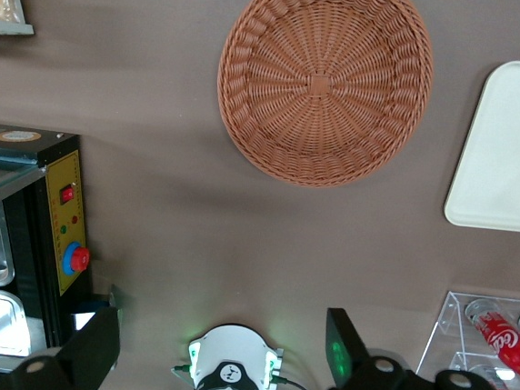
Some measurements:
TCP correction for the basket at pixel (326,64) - Right: 12.3 cm and up: 18.9 cm.
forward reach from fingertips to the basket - 38.2 cm.
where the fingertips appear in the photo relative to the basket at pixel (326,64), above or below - Below.
